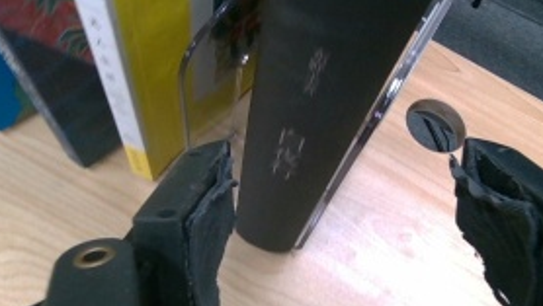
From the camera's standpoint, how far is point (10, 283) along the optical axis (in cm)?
24.2

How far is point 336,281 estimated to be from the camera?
10.17 inches

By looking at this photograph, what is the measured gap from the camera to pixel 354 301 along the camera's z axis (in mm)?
254

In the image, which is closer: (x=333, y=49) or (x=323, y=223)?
(x=333, y=49)

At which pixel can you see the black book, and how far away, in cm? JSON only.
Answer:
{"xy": [329, 71], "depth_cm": 11.0}

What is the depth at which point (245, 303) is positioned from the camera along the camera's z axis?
24.8cm

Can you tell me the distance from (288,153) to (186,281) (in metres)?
0.084

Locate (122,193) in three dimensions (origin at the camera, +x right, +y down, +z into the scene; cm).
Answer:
(-9.1, 2.5, 27.1)

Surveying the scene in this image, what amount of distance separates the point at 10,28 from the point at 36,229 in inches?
4.88

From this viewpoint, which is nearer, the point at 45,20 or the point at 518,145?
the point at 45,20

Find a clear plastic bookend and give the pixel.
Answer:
(204,71)

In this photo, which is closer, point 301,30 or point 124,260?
point 124,260

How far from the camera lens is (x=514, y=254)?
73mm

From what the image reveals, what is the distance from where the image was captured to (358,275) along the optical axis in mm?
261

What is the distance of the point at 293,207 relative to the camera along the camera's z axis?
7.61 inches

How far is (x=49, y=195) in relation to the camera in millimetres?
266

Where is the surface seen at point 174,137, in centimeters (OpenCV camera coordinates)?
(-5.6, -0.9, 25.7)

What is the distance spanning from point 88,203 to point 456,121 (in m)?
0.269

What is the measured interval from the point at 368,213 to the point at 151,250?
227 millimetres
